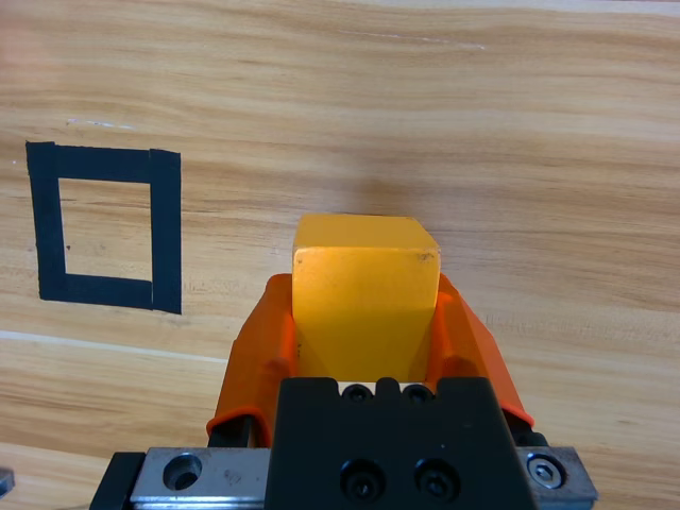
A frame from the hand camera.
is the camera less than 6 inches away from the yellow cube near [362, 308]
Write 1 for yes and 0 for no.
1
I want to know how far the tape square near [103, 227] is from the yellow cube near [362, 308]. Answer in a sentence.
I get 8.5 inches.
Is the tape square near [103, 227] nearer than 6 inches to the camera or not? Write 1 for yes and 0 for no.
0
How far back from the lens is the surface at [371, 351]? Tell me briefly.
5.0 inches from the camera.
